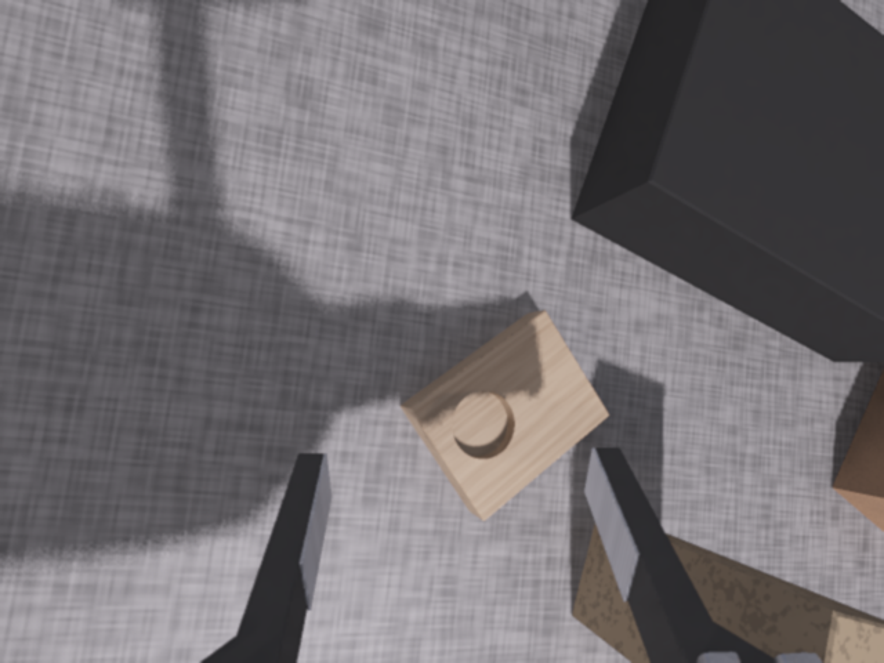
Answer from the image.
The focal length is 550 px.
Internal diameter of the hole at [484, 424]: 0.024 m
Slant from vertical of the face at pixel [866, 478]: 0 deg
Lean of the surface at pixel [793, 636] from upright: 0 deg
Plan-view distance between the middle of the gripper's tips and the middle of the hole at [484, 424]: 0.024 m
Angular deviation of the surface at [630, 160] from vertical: 0 deg
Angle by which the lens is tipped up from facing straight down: 19 deg
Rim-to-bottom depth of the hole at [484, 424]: 0.006 m
